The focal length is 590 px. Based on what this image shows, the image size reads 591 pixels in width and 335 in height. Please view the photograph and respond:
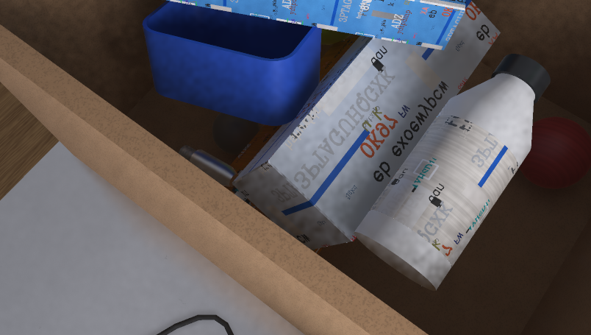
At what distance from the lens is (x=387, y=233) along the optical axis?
0.986 feet

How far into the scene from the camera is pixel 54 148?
20.59 inches

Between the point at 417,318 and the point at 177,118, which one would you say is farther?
the point at 177,118

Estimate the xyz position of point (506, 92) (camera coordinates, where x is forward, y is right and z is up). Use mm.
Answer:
(320, 116, 41)

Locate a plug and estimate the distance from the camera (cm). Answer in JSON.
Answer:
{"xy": [209, 165], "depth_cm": 40.4}

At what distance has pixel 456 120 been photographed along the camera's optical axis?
0.316 metres

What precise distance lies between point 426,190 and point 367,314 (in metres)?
0.090

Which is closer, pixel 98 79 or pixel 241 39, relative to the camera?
pixel 241 39

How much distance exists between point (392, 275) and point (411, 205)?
171 mm

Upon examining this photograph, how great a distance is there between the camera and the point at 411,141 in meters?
0.364

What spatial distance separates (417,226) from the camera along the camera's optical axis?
11.73 inches

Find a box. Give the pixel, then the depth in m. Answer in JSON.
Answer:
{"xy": [359, 131], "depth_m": 0.350}

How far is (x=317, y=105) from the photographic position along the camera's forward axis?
1.122 feet

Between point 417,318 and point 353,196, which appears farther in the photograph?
point 417,318

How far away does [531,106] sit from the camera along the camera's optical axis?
326 mm

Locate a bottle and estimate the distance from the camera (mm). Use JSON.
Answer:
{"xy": [456, 174], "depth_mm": 303}

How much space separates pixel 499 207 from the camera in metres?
0.476

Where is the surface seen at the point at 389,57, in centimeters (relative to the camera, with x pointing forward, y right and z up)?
(37.1, 6.0, 6.9)

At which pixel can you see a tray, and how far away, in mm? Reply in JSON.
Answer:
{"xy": [229, 70], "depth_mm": 352}

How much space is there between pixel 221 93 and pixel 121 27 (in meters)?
0.141

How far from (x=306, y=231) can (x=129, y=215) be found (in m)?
0.198
